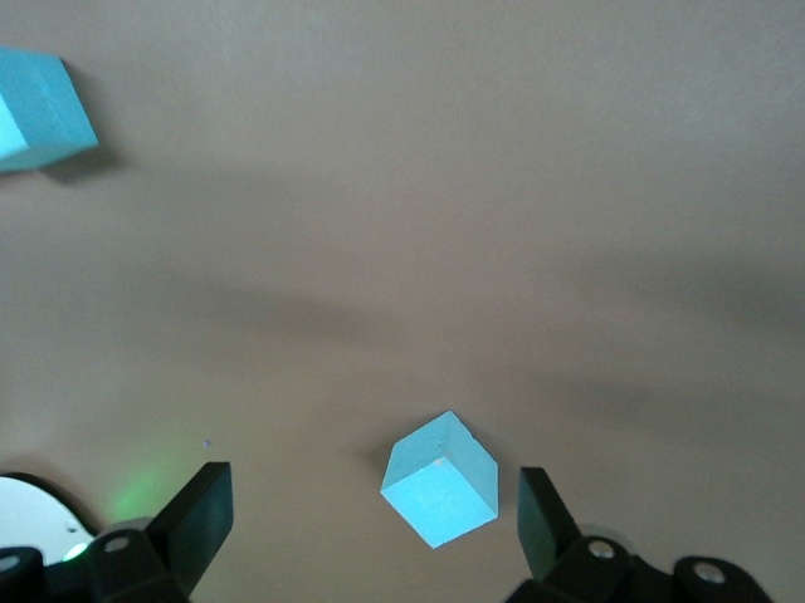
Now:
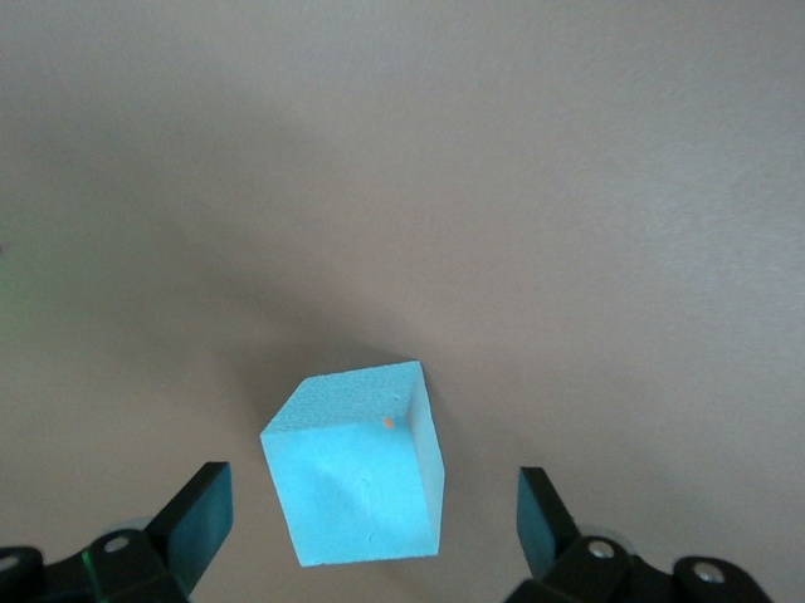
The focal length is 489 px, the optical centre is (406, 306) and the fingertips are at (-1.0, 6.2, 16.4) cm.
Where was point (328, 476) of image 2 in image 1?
[424, 501]
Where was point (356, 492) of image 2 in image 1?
[442, 505]
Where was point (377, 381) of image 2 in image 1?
[430, 434]
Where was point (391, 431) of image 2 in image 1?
[442, 466]
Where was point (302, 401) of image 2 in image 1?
[395, 462]
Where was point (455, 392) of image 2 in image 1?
[489, 419]
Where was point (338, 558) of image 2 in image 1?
[449, 541]
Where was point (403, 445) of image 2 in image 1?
[452, 472]
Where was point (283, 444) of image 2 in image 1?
[394, 493]
